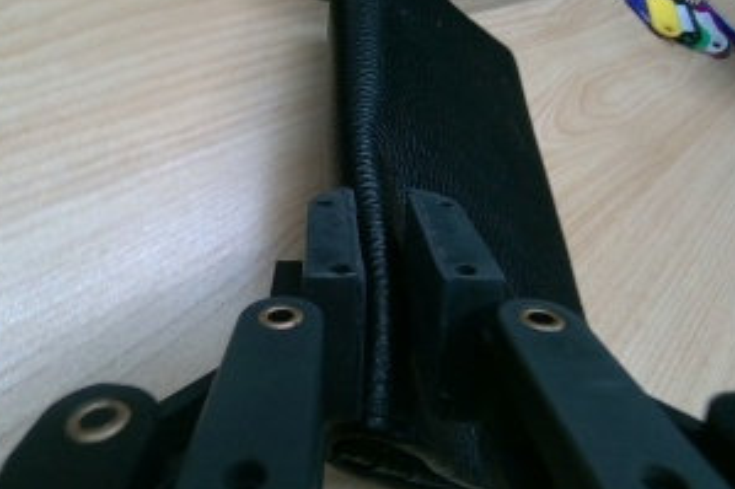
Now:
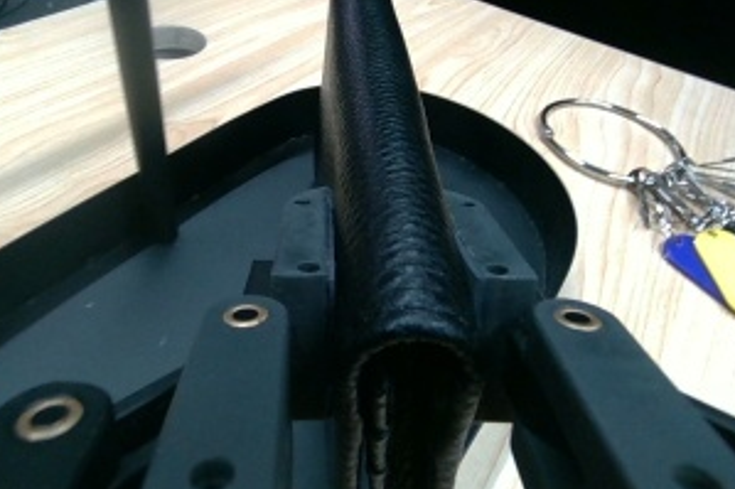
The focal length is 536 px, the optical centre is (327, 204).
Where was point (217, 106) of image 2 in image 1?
out of view
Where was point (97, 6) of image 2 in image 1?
out of view
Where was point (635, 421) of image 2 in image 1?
on the gripper
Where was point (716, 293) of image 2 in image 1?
[647, 20]
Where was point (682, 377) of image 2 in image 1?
[611, 32]
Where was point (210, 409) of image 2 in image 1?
on the gripper
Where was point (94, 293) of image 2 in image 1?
out of view
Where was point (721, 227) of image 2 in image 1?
out of view
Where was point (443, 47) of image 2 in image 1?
out of view
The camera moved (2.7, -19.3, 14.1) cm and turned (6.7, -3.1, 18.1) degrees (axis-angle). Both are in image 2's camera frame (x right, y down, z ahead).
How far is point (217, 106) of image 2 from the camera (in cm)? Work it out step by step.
In image 1: out of view, so can't triangulate
Estimated depth ≈ 31.2 cm
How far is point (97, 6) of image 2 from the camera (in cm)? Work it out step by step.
In image 1: out of view, so can't triangulate
Estimated depth ≈ 39.3 cm
